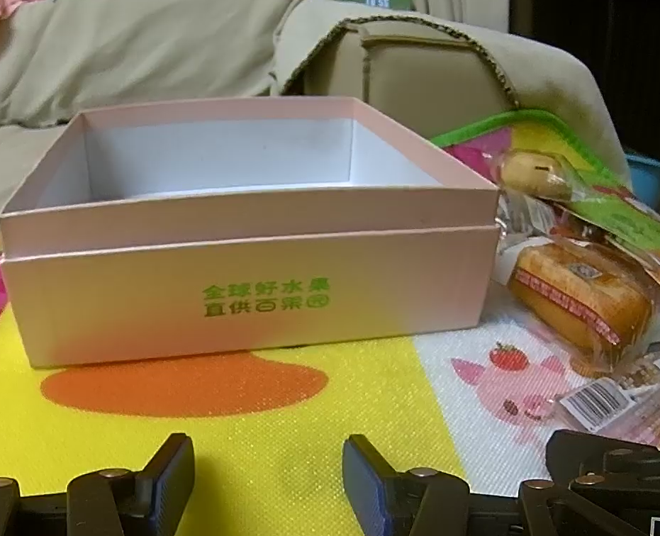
What depth would a depth sensor at the camera report for pixel column 456, row 283? In inches, please. Answer in JSON.
Answer: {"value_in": 8.7}
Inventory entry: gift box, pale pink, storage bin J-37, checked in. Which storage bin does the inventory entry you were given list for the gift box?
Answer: The entry lists storage bin J-37.
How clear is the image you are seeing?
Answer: It is fairly clear but a little soft and grainy, with dim indoor lighting.
Work out how far pixel column 393, row 208 is from the camera's viewpoint. In inches, please. Answer in JSON.
Answer: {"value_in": 7.8}
I'd like the distance from the camera to the colourful play mat at column 262, row 408. In inches, please. Answer in JSON.
Answer: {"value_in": 7.2}
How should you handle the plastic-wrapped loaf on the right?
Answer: Grip it gently so it isn't squashed.
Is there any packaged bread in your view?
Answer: Yes, on the right.
